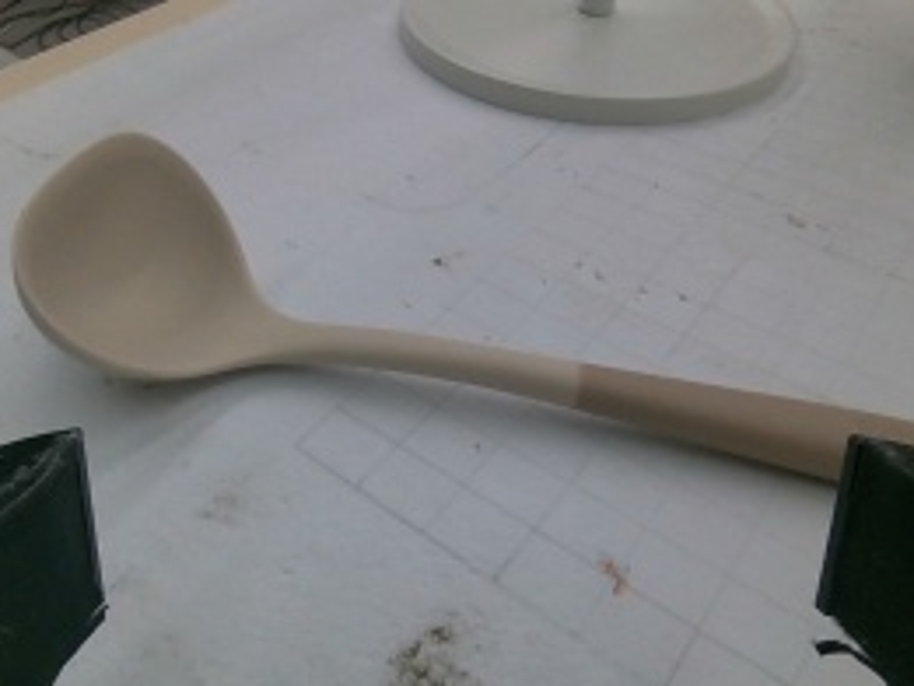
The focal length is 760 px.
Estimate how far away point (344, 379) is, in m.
0.25
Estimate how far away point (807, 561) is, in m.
0.20
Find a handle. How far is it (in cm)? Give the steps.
Position in the image: (786, 432)
Endpoints: (664, 433), (675, 378)
Size in the image = √((675 - 664)² + (433 - 378)²) = 56 px
Actual size ≈ 1.6 cm
Distance = focal length · actual size / size in the image = 760 · 1.6 / 56 = 21.7 cm
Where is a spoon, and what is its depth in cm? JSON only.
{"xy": [138, 288], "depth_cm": 24.9}
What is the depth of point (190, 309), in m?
0.26
